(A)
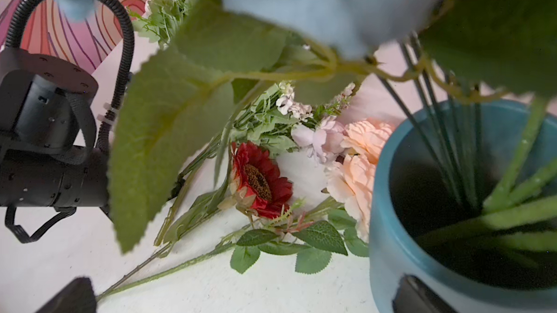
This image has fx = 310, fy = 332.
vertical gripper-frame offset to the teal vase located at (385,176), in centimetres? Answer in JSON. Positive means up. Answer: {"up_cm": 1.0}
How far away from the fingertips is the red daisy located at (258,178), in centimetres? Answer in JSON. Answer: {"result_cm": 25.7}
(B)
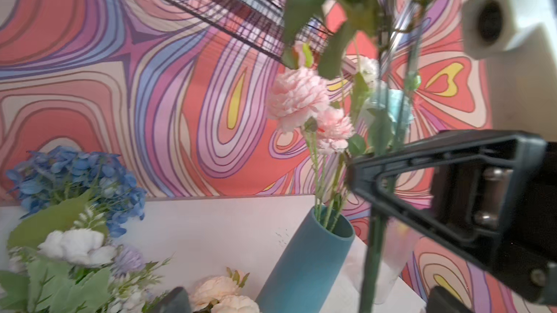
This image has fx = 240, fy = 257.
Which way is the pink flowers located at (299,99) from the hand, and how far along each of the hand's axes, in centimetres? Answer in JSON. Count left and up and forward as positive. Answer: {"left_cm": 0.7, "up_cm": 2.8, "forward_cm": 19.5}
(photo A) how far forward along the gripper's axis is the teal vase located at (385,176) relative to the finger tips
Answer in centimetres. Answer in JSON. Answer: {"result_cm": 4.1}
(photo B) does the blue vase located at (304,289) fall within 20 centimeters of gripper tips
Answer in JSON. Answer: {"result": false}
